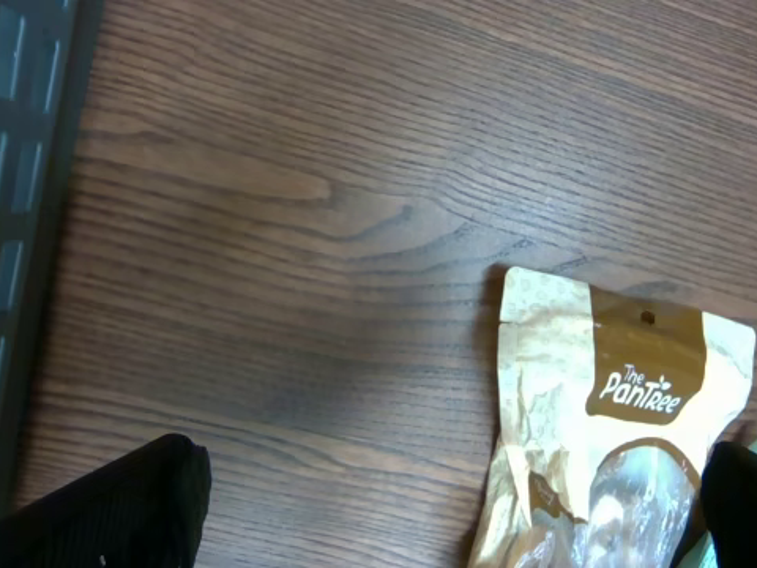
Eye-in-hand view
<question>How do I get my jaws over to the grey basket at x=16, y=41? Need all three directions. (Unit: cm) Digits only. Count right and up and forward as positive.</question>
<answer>[-13.4, 7.1, 10.5]</answer>
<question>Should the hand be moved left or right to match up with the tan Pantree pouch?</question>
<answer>right</answer>
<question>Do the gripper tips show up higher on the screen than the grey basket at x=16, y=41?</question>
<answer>no</answer>
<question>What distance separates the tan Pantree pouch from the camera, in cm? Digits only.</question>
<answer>23.5</answer>
